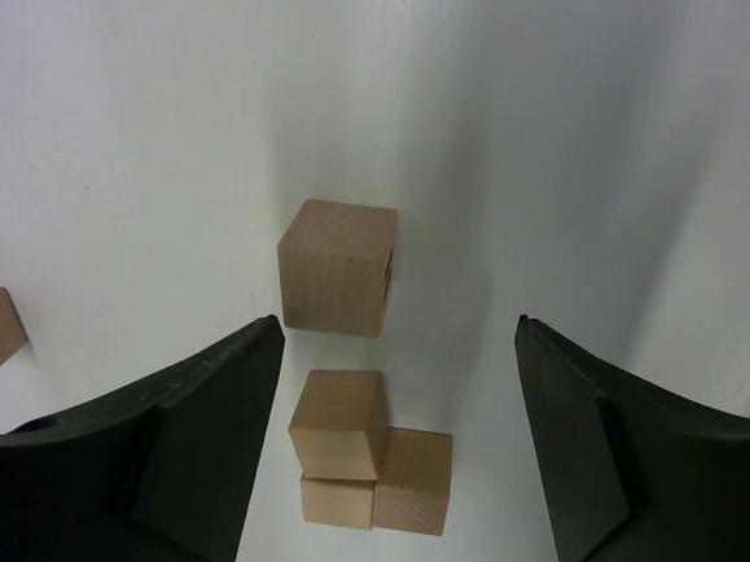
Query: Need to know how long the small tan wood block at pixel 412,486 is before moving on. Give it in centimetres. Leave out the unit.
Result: 3.9
